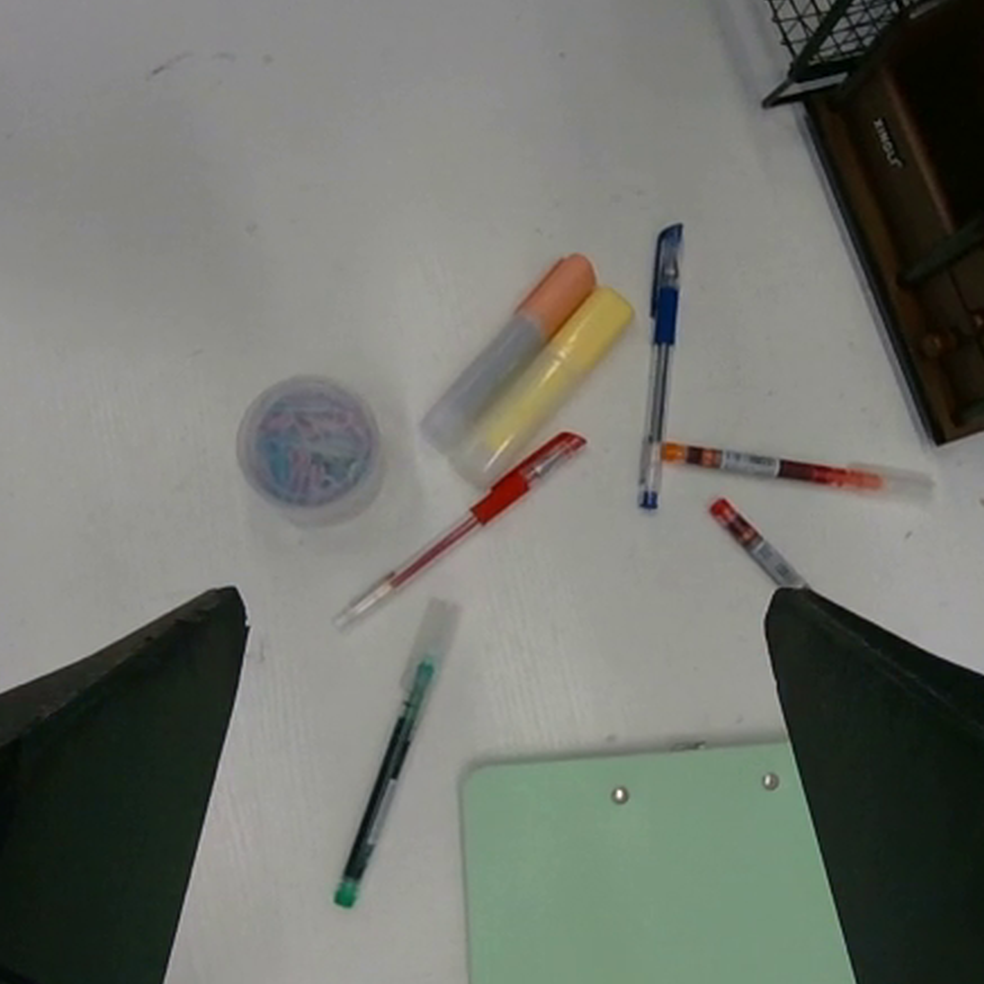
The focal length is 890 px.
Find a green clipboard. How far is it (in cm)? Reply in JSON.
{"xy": [642, 879], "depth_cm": 40.7}
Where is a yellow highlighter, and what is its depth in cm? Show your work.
Position in the image: (512, 422)
Opposite edges: (466, 479), (619, 295)
Size in pixels = sqrt((619 - 466)^2 + (479 - 295)^2) = 239 px
Physical size ≈ 11.7 cm
Depth = focal length * physical size / size in pixels = 890 * 11.7 / 239 = 43.6 cm
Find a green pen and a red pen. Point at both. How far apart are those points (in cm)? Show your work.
Green pen: at (437, 627), depth ≈ 41.8 cm
Red pen: at (561, 446), depth ≈ 43.2 cm
Offset in the image plane ≈ 10.4 cm
Depth offset = 43.2 - 41.8 = 1.4 cm
Total distance = sqrt(offset in the image plane^2 + depth offset^2) = sqrt(10.4^2 + 1.4^2) = 10.5 cm
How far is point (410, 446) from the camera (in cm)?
43.0
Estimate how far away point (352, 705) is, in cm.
40.8
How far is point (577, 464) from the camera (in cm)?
43.7
